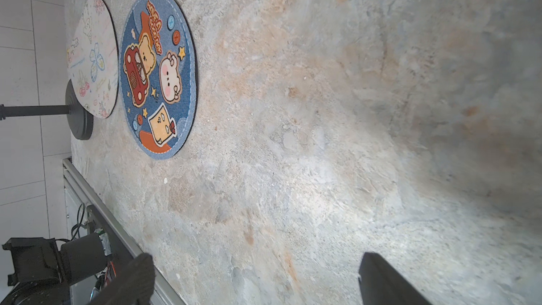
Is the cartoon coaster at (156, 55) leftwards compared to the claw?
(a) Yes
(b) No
a
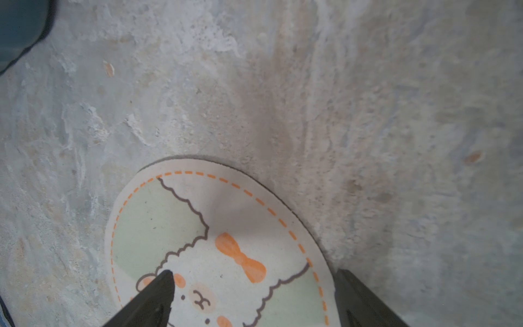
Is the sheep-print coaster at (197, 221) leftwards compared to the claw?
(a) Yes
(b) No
a
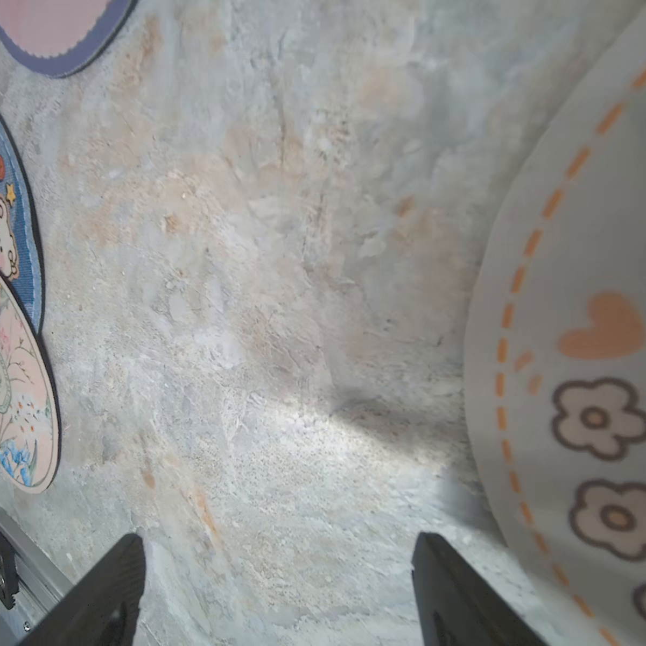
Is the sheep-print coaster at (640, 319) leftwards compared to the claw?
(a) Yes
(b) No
b
